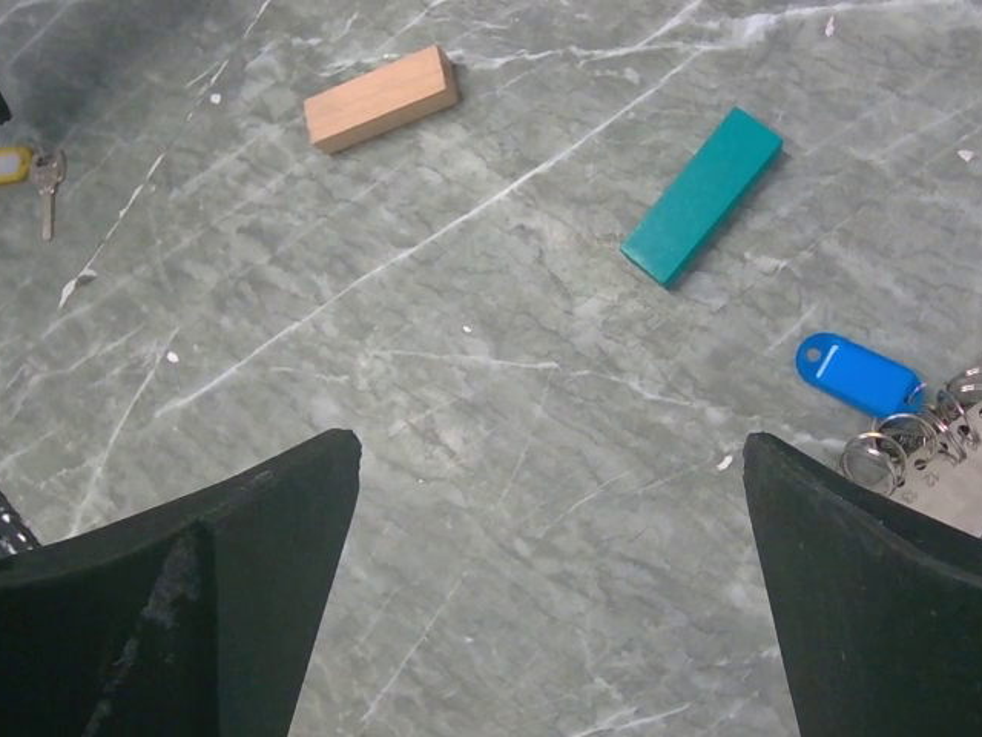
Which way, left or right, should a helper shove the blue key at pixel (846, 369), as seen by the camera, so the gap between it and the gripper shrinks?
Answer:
Left.
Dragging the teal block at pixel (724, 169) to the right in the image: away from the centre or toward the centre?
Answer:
Away from the centre.
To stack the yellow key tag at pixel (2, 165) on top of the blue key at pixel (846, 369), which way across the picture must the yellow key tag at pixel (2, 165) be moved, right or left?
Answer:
Right.
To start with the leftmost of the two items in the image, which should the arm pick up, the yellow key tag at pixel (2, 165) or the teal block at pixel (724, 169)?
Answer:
The yellow key tag.
